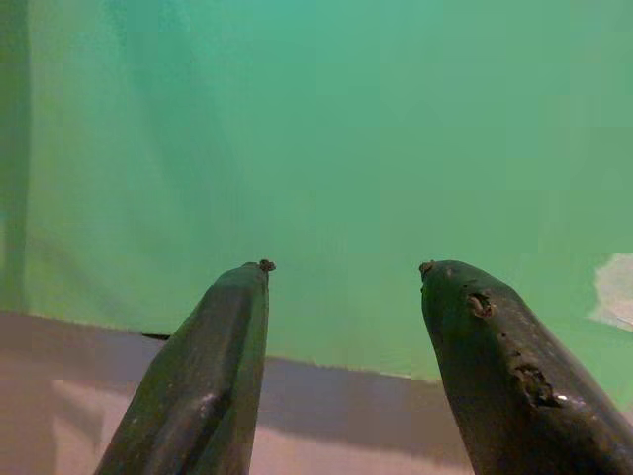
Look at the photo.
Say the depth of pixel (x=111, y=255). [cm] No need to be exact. Pixel (x=111, y=255) lies at roughly 25 centimetres from the camera.
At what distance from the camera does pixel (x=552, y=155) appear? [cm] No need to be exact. In camera coordinates, pixel (x=552, y=155) has a depth of 18 centimetres.
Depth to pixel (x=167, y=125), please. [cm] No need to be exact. Measured from the camera, pixel (x=167, y=125) is 21 centimetres away.
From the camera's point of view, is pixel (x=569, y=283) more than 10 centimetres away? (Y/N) Y.
